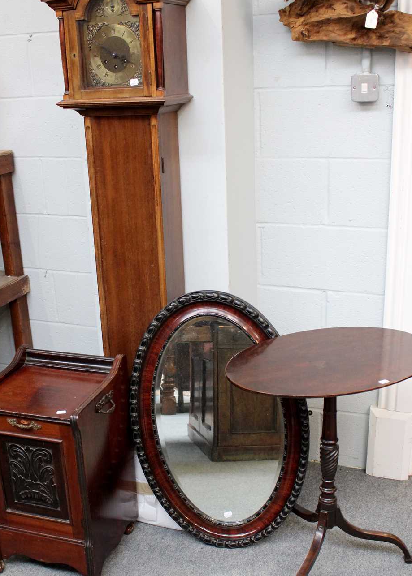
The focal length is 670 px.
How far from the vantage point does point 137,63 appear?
1792mm

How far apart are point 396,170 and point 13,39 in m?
1.42

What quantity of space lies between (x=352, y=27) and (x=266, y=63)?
0.31 meters

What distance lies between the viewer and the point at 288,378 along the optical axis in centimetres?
167

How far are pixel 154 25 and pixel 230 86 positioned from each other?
34 centimetres

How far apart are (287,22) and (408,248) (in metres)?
0.79

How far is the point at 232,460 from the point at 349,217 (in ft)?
2.84

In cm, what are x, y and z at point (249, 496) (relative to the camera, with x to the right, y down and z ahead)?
(13, 65, 206)

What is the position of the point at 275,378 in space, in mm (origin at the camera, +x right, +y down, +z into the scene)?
(175, 227, 1671)

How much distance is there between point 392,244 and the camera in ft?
6.99

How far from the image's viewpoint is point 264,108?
218cm

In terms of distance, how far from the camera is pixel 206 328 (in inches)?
79.7

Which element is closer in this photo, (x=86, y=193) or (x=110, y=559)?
(x=110, y=559)

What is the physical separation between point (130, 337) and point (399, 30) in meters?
1.19

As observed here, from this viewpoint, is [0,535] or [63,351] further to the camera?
[63,351]

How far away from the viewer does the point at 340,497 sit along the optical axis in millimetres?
2265

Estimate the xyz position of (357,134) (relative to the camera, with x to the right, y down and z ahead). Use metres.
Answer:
(0.47, -0.48, 2.10)

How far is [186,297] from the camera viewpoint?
6.48 ft

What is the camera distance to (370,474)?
2.39m

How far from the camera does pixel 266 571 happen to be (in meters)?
1.97
